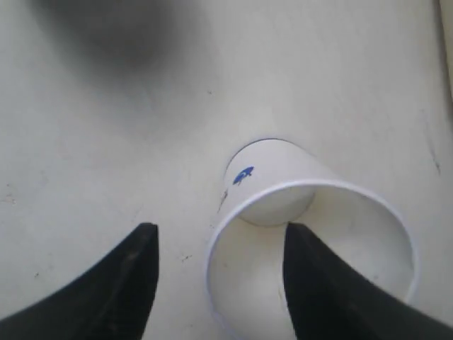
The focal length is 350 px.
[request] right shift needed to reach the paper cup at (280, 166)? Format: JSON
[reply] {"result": true}
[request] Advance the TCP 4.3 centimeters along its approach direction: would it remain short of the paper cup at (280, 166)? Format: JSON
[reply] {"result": false}
